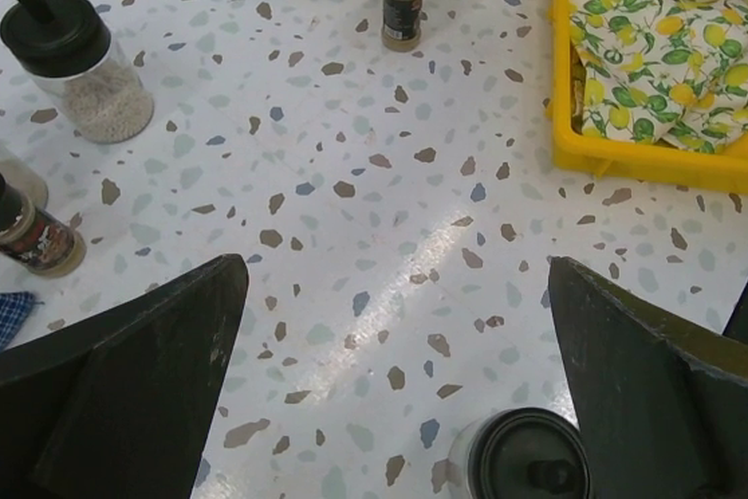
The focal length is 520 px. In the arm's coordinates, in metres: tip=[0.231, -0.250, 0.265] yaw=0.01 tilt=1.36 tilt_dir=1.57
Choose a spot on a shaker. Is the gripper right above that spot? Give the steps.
Shaker: pixel (55, 32)
Spot straight below the gripper: (392, 394)
Error right in the image ~ -0.237 m
Error up in the image ~ 0.214 m
Image right, in the arm's axes = (cos(yaw), sin(yaw)) = (cos(0.01), sin(0.01)) = (1.000, 0.010)
Image up, in the arm's axes = (-sin(yaw), cos(yaw)) = (-0.010, 1.000)
Move = error right * image right + error up * image up = -0.237 * (1.000, 0.010) + 0.214 * (-0.010, 1.000) = (-0.239, 0.212) m
Goal = tip + move = (0.231, -0.250) + (-0.239, 0.212) = (-0.008, -0.038) m
Distance to move = sqrt((-0.239)**2 + 0.212**2) = 0.319 m
Lined up (within 0.02 m)? 0.319 >= 0.02, so no
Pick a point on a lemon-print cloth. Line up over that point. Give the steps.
Lemon-print cloth: pixel (677, 43)
Spot straight below the gripper: (392, 394)
Error right in the image ~ 0.254 m
Error up in the image ~ 0.292 m
Image right, in the arm's axes = (cos(yaw), sin(yaw)) = (cos(0.01), sin(0.01)) = (1.000, 0.010)
Image up, in the arm's axes = (-sin(yaw), cos(yaw)) = (-0.010, 1.000)
Move = error right * image right + error up * image up = 0.254 * (1.000, 0.010) + 0.292 * (-0.010, 1.000) = (0.251, 0.295) m
Goal = tip + move = (0.231, -0.250) + (0.251, 0.295) = (0.482, 0.045) m
Distance to move = sqrt(0.251**2 + 0.295**2) = 0.387 m
Lined up before moving (within 0.02 m)? 0.387 >= 0.02, so no
